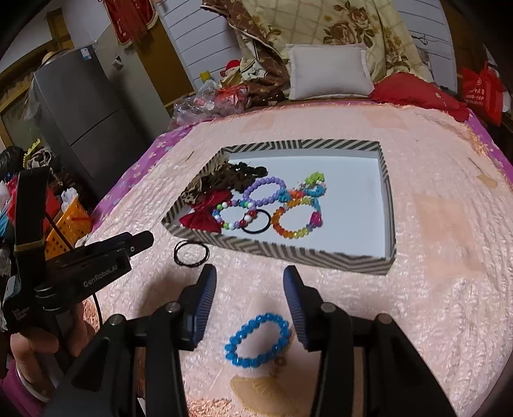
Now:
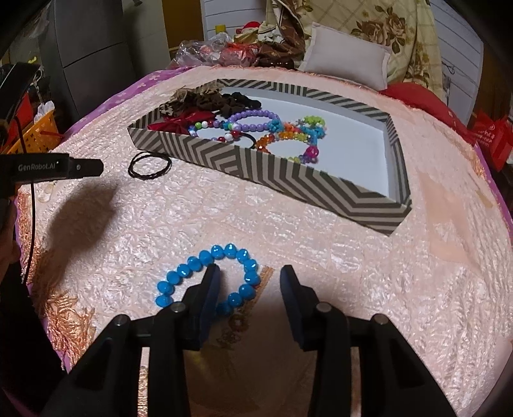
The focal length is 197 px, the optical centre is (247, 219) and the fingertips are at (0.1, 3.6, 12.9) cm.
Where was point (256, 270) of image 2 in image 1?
[287, 326]
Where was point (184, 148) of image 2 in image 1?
[216, 240]
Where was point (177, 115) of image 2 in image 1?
[199, 201]
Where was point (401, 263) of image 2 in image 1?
[396, 295]
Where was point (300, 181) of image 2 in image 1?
[307, 257]
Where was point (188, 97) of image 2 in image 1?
[203, 183]
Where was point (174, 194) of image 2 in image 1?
[219, 279]
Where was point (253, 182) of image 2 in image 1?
[275, 258]
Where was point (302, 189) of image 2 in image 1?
[310, 260]
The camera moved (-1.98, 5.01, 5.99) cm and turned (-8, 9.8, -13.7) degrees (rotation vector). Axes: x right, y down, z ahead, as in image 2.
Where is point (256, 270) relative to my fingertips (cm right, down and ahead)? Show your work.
Match in image 1: (287, 326)
Lens distortion: too large to triangulate
Depth: about 12.6 cm
Right of the camera = (x - centre x) * depth / focal length = (256 - 247) * 12.6 / 197 = 0.6 cm
Down from the camera = (y - centre y) * depth / focal length = (270 - 219) * 12.6 / 197 = 3.3 cm
From the fingertips = (right, down, depth) - fingertips = (0.6, 3.3, 12.6) - (0.1, 3.6, 12.9) = (0.5, -0.3, -0.3) cm
Between the fingers? yes
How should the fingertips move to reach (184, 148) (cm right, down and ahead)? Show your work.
Match in image 1: (216, 240)
Lens distortion: too large to triangulate
Depth: about 18.5 cm
Right of the camera: about -6.5 cm
Down from the camera: about -7.3 cm
From the fingertips = (right, down, depth) - fingertips = (-6.5, -7.3, 18.5) - (0.1, 3.6, 12.9) = (-6.6, -10.9, 5.6) cm
Between the fingers? no
